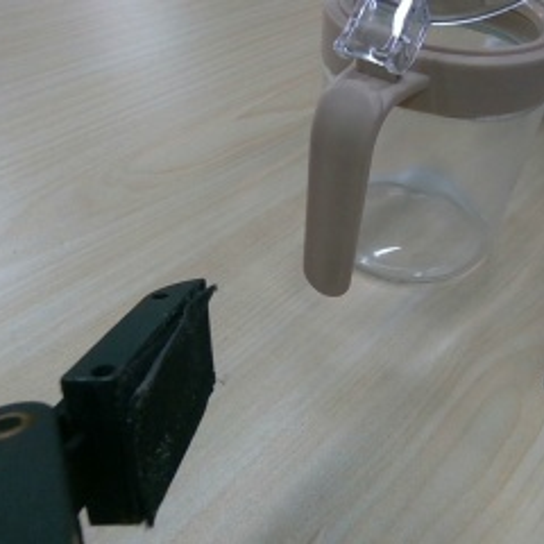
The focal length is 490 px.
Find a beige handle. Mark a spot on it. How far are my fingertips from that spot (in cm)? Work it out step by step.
Where the fingertips would meet: pixel (389, 300), depth ≈ 11.2 cm
Beige handle: pixel (363, 96), depth ≈ 12.1 cm
Forward = object depth − fingertip depth = 12.1 − 11.2 = 0.9 cm
Right of the fingertips ≈ -0.5 cm
Down from the fingertips ≈ -5.0 cm
Distance = √(forward² + right² + down²) = √(0.9² + (-0.5)² + (-5.0)²) = 5.1 cm
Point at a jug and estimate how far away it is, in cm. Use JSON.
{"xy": [422, 130], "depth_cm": 14.7}
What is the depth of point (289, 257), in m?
0.203
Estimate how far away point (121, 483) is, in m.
0.065
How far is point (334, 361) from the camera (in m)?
0.170
